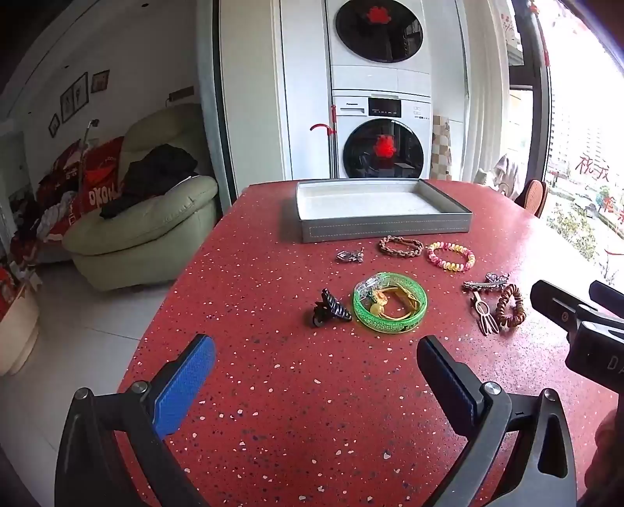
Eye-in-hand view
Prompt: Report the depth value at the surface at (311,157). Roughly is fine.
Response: 1342 mm

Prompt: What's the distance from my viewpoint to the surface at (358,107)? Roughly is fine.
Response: 1114 mm

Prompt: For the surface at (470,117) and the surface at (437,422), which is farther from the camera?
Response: the surface at (470,117)

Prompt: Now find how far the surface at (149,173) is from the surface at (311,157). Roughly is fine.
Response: 935 mm

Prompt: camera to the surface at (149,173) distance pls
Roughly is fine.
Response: 969 mm

